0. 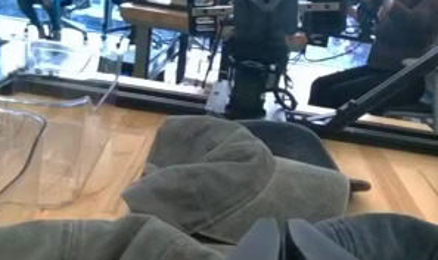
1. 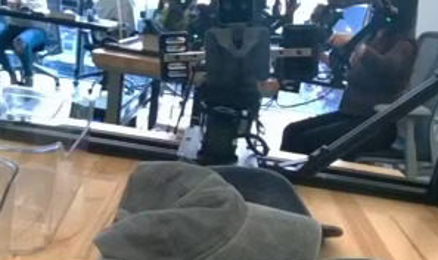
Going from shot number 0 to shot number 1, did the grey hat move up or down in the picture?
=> Down
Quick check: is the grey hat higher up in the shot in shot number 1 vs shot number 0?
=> No
